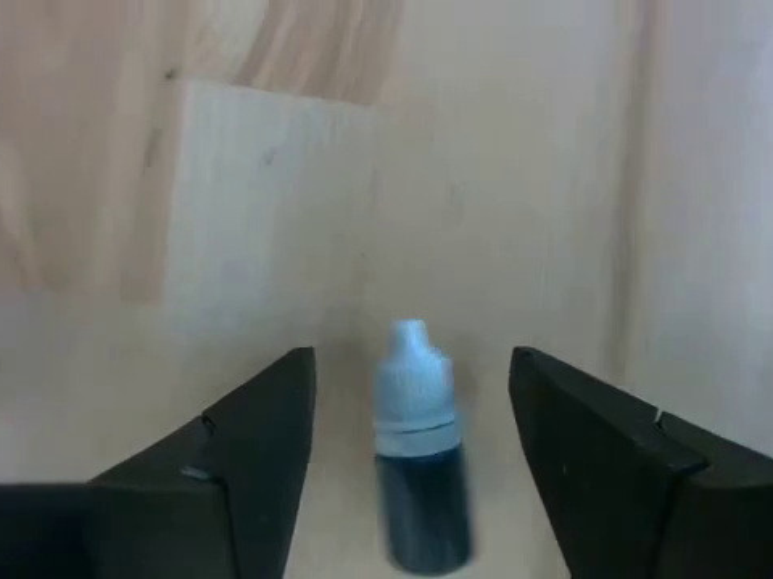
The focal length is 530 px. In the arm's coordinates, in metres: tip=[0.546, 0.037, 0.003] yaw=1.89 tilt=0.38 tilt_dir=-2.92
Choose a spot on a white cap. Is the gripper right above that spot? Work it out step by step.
White cap: pixel (416, 451)
Where the gripper would land: (425, 377)
Gap right in the image ≈ -0.003 m
Gap up in the image ≈ -0.013 m
Image right, in the arm's axes = (cos(yaw), sin(yaw)) = (cos(1.89), sin(1.89)) = (-0.314, 0.949)
Image up, in the arm's axes = (-sin(yaw), cos(yaw)) = (-0.949, -0.314)
Move = gap right × image right + gap up × image up = -0.003 × (-0.314, 0.949) + (-0.013) × (-0.949, -0.314) = (0.013, 0.001) m
Goal = tip + move = (0.546, 0.037) + (0.013, 0.001) = (0.559, 0.038) m
Distance to move = √(0.013² + 0.001²) = 0.013 m
Lined up (within 0.02 m)? 0.013 < 0.02, so yes
